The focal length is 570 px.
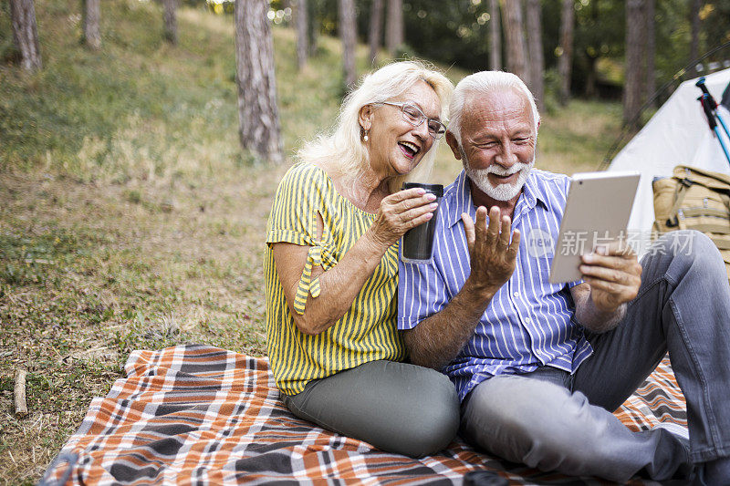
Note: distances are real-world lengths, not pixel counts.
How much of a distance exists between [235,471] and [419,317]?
0.91 meters

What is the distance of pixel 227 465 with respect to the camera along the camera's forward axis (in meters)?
2.14

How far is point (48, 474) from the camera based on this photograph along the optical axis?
6.56 feet

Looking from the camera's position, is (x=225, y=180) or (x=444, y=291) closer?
(x=444, y=291)

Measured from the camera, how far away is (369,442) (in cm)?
229

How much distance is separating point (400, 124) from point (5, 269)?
3.18 m

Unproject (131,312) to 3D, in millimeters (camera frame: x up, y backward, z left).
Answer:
(-450, -3666, 1513)

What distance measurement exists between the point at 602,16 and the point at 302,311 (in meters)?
27.5

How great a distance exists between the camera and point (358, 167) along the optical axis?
2463 mm

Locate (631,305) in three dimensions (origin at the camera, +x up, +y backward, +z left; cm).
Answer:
(-25, -226, -107)

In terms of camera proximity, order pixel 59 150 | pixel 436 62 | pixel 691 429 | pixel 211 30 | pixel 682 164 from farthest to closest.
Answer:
pixel 436 62 > pixel 211 30 > pixel 59 150 > pixel 682 164 > pixel 691 429

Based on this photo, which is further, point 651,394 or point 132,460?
point 651,394

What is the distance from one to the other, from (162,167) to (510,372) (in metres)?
5.59

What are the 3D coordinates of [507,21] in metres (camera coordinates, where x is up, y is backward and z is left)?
(4.18, -10.66, -2.70)

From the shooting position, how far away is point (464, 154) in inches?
98.2

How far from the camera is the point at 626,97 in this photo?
11922mm

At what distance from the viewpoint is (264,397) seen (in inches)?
111

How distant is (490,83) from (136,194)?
458cm

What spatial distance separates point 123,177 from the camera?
6309 mm

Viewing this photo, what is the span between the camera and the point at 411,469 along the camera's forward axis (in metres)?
2.12

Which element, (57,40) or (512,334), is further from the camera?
(57,40)

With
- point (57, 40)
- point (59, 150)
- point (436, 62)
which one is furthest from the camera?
point (436, 62)

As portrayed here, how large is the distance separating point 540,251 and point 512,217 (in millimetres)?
191
